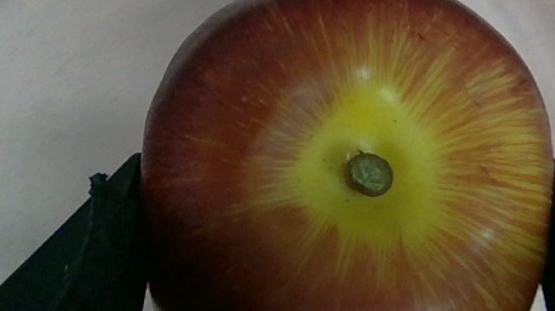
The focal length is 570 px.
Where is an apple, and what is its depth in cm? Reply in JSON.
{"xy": [347, 179], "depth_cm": 8.0}
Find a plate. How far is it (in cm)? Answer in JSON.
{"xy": [4, 29], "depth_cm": 15.9}
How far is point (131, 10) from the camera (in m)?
0.17
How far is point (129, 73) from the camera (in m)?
0.16
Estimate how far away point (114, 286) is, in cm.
7.0
